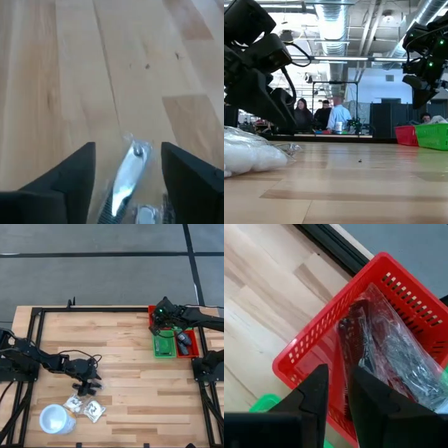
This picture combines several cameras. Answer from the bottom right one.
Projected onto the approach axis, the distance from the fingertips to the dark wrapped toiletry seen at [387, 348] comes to 7.4 centimetres.
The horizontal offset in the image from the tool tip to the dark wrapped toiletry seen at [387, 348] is 5.2 centimetres right.
